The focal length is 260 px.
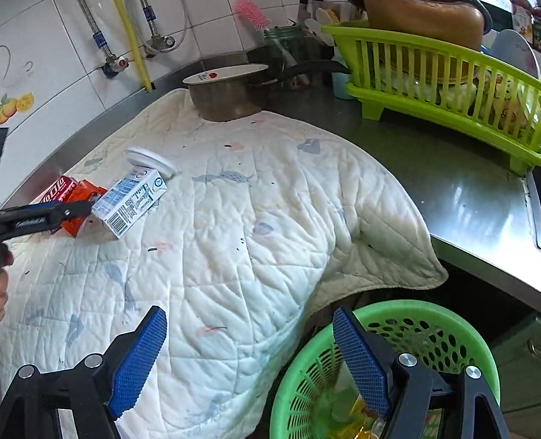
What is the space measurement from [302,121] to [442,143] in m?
0.258

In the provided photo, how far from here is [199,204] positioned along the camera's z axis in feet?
1.079

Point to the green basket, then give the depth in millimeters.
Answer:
(437,313), 241 millimeters

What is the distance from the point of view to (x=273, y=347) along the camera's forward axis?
262mm

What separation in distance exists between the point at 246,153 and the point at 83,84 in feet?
1.403

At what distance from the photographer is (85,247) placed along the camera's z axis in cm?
32.3

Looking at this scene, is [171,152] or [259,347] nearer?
[259,347]

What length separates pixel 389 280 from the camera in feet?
1.189

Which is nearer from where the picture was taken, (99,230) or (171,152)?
(99,230)

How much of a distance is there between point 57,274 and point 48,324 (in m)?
0.091

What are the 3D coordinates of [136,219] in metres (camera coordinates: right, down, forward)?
(-0.191, -0.003, 0.334)

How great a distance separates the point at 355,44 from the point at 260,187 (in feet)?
0.958

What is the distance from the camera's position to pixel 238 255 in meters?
0.259

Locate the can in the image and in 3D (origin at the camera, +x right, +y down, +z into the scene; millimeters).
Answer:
(57, 187), at (-407, -73, 368)

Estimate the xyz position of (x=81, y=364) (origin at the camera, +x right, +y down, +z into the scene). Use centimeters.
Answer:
(-6.3, 4.8, 5.8)

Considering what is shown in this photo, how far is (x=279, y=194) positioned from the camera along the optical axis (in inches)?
12.28

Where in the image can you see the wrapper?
(72,225)

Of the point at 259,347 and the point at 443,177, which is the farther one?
the point at 443,177

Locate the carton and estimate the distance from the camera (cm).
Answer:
(132, 202), 31.9 cm

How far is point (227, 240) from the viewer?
27.5 cm

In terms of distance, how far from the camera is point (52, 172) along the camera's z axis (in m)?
0.396
